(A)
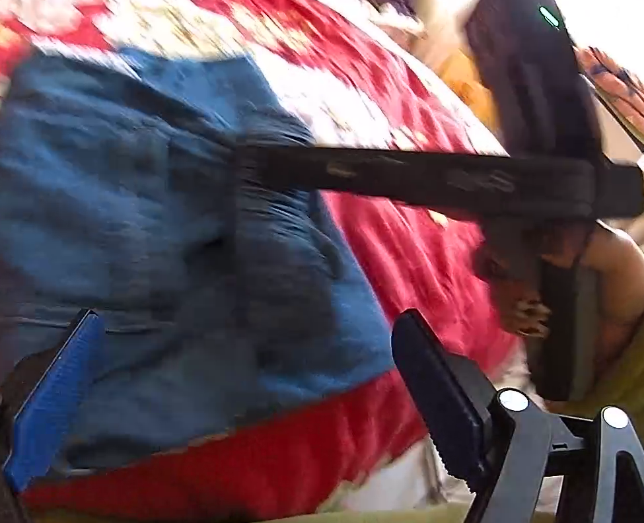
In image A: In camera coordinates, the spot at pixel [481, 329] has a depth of 30 cm.
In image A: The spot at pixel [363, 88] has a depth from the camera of 38 cm.
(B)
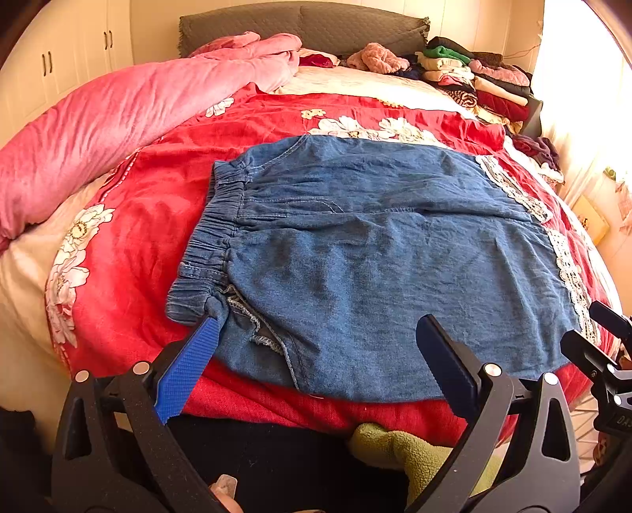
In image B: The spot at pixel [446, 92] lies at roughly 123 cm from the camera.
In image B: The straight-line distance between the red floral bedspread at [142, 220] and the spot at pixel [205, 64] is 51 cm.
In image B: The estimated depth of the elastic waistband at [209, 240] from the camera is 18 cm.
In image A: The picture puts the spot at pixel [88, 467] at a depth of 10 cm.
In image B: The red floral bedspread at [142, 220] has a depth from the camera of 22 cm.
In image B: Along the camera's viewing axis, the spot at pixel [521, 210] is 28 cm out.
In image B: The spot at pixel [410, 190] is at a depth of 25 cm.
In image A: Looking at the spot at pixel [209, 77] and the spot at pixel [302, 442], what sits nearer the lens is the spot at pixel [302, 442].
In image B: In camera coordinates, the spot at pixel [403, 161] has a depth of 30 cm.
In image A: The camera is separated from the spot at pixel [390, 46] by 61 cm.
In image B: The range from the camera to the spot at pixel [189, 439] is 11 cm.
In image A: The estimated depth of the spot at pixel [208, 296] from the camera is 16 cm.
